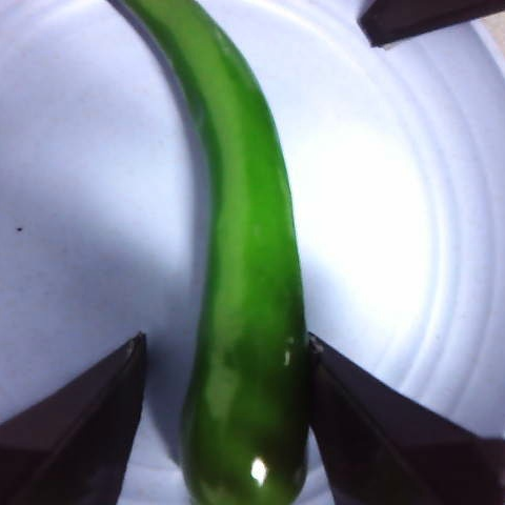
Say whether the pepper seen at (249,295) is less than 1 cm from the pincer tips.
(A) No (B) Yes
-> (A)
